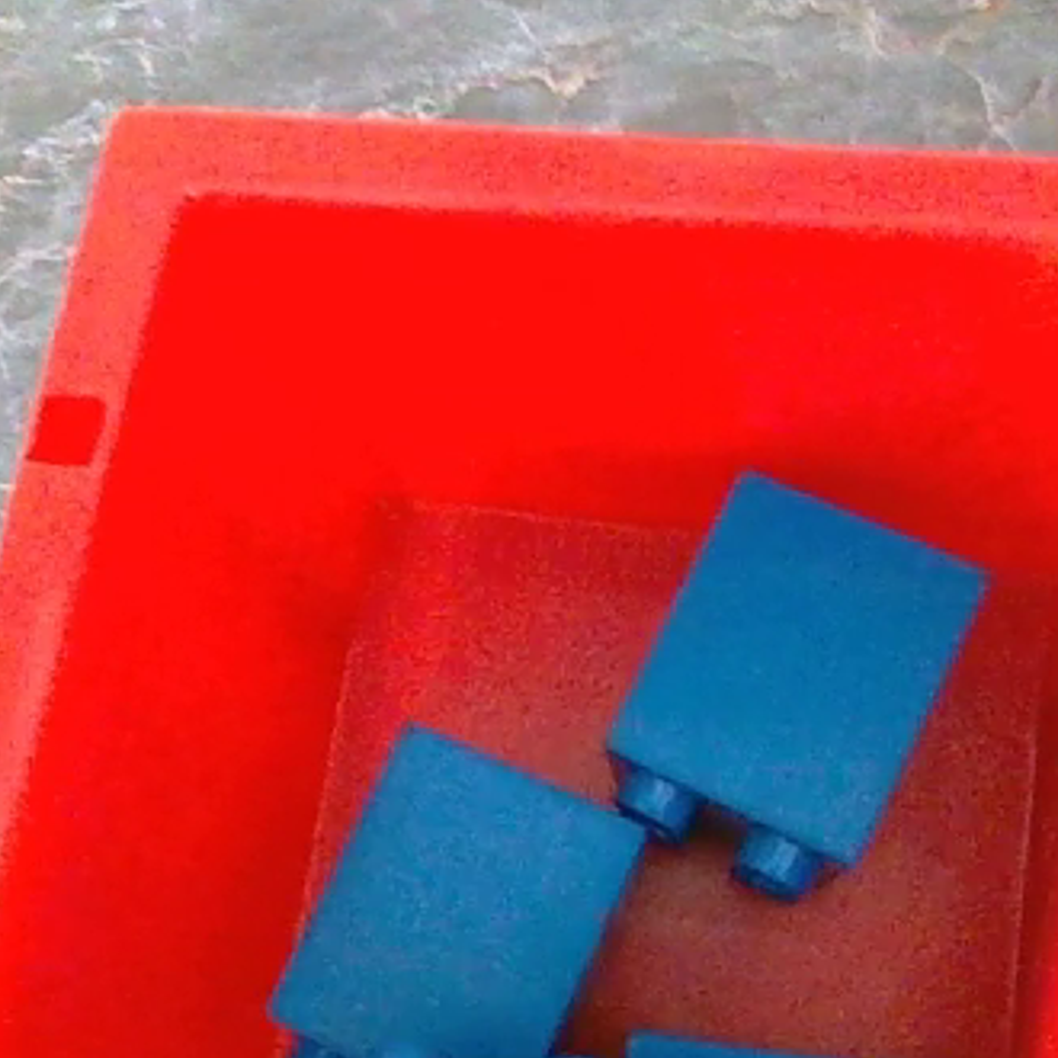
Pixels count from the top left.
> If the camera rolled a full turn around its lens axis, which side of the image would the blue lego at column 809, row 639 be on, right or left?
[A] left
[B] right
B
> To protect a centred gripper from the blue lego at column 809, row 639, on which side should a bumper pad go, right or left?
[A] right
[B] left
A
